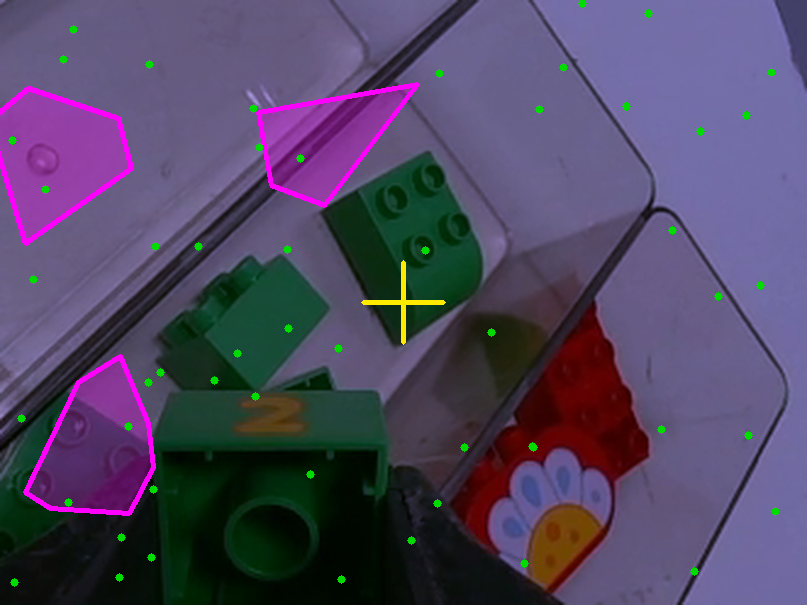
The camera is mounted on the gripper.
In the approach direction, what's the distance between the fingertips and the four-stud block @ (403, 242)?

0.122 metres

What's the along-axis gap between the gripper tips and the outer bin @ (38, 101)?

0.130 metres

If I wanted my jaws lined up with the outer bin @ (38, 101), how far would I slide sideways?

0.066 metres left

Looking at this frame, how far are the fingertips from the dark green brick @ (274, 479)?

0.016 metres

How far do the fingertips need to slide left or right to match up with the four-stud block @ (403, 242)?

0.031 metres right

